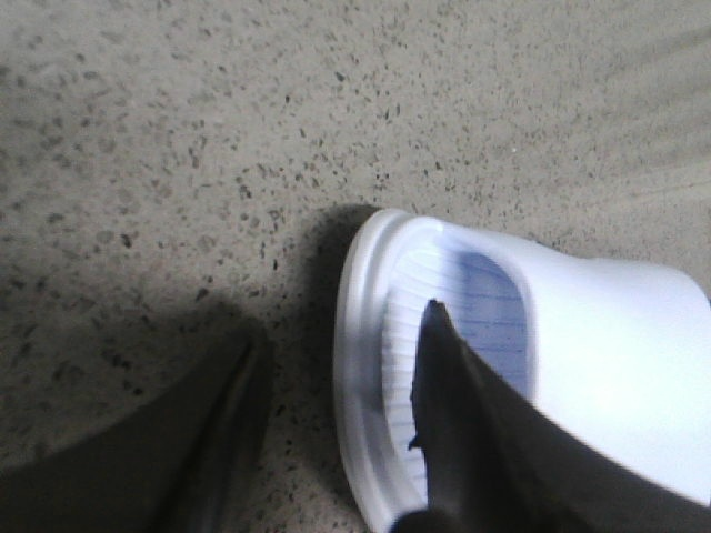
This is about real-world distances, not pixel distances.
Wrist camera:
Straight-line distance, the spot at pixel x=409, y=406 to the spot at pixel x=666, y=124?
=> 0.313 meters
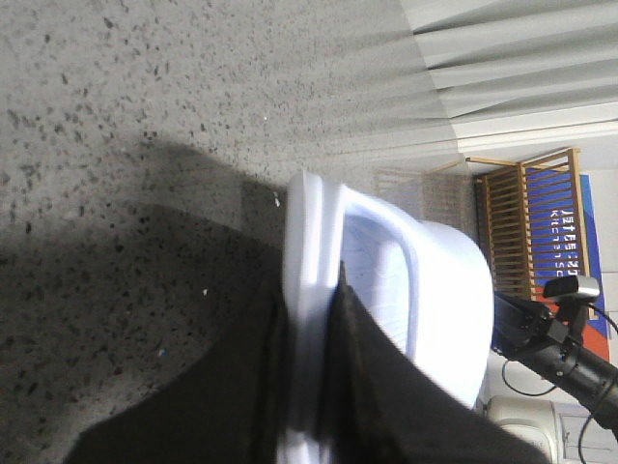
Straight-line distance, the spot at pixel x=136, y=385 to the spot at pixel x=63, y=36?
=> 0.097 meters
